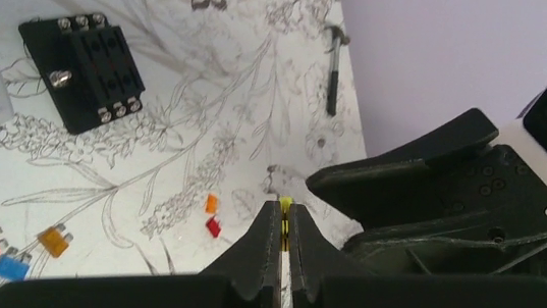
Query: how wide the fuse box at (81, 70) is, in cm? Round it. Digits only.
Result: 7
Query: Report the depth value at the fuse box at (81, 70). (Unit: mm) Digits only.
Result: 296
